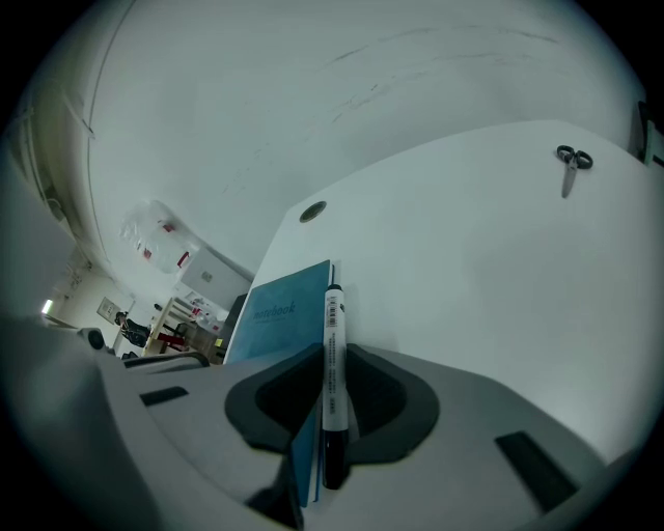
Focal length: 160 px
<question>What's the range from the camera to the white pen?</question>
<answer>Approximately 112mm</answer>
